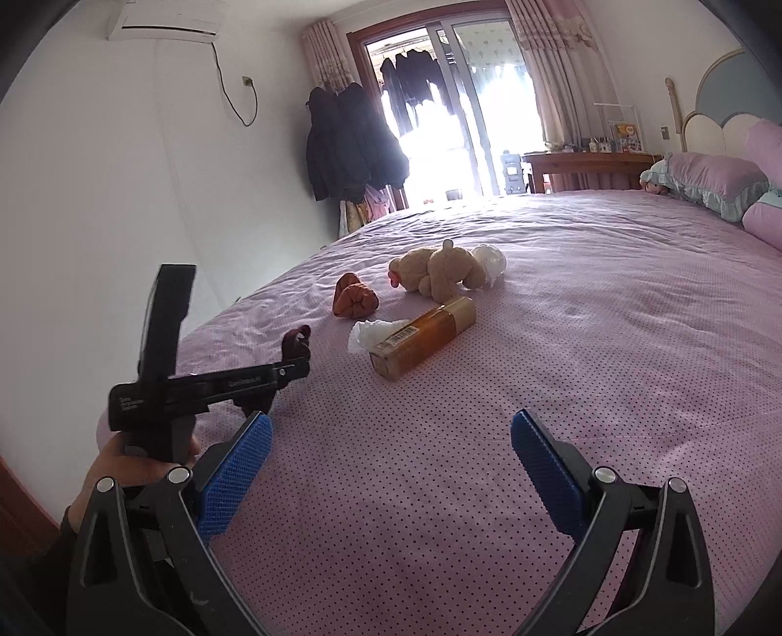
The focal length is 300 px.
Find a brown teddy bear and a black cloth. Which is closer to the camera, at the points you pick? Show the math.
Brown teddy bear: pixel (433, 272), depth ≈ 36.5 cm
Black cloth: pixel (354, 148), depth ≈ 193.3 cm
Comparison: 36.5 < 193.3
Answer: brown teddy bear
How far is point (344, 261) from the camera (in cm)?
72.9
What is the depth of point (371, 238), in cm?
94.7
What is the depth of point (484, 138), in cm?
212.6
